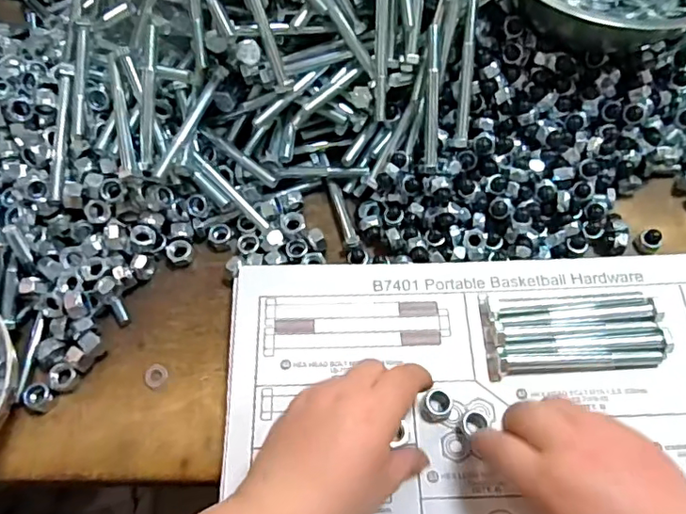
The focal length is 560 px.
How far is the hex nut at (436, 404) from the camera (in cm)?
34.9
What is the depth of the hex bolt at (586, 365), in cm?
35.3
